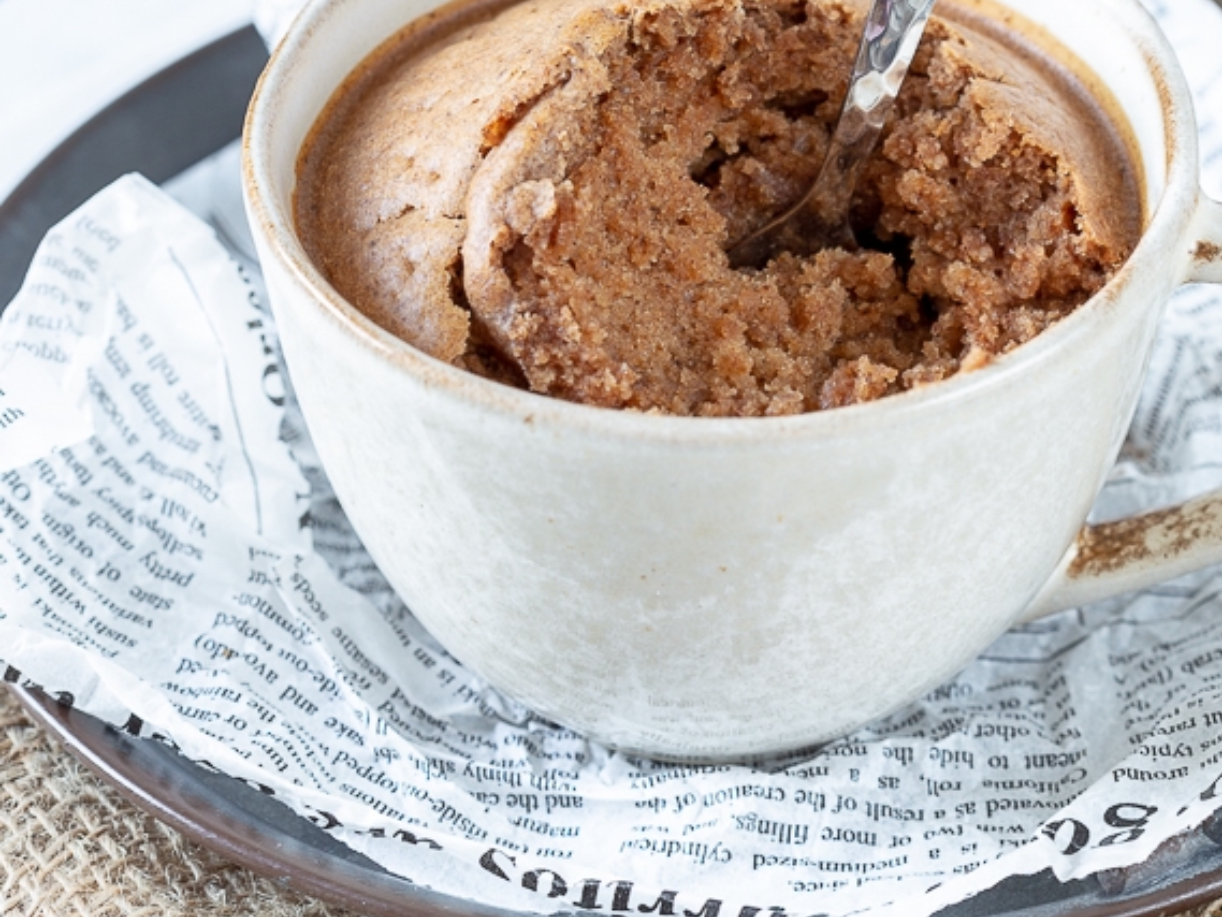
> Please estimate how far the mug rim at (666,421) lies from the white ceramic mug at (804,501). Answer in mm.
approx. 16 mm
